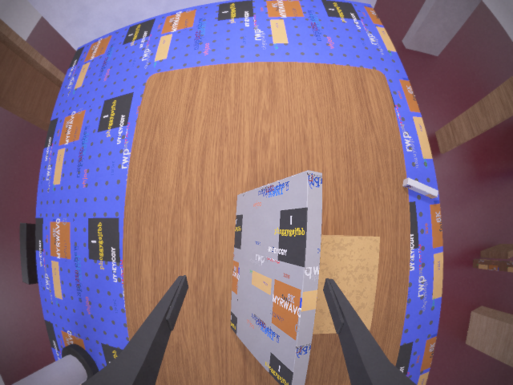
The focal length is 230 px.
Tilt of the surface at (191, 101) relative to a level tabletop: 0°
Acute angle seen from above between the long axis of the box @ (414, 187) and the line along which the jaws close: 17°
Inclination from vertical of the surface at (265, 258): 28°
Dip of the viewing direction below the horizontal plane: 80°
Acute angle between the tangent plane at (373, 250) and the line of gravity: 90°
